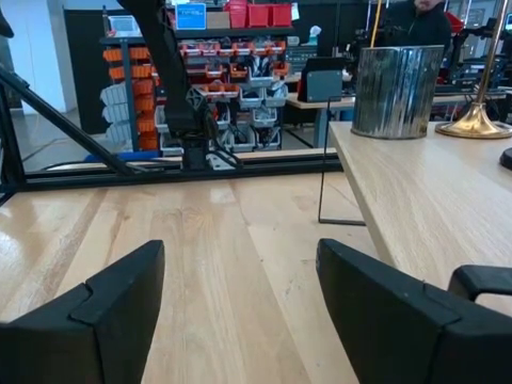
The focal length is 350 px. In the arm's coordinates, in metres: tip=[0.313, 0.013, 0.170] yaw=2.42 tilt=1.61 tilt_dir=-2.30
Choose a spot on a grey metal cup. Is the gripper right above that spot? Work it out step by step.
Grey metal cup: at (398, 73)
Spot straight below the gripper: below the picture
Offset right in the picture ≈ 0.181 m
Offset up in the picture ≈ 0.255 m
Picture right, in the arm's axes = (cos(yaw), sin(yaw)) = (cos(2.42), sin(2.42)) = (-0.751, 0.661)
Picture up, in the arm's axes = (-sin(yaw), cos(yaw)) = (-0.661, -0.751)
Move = offset right × picture right + offset up × picture up = 0.181 × (-0.751, 0.661) + 0.255 × (-0.661, -0.751) = (-0.304, -0.072) m
Target = tip + move = (0.313, 0.013) + (-0.304, -0.072) = (0.009, -0.059) m
Distance to move = √((-0.304)² + (-0.072)²) = 0.312 m
Lined up (within 0.02 m)? 0.312 ≥ 0.02, so no
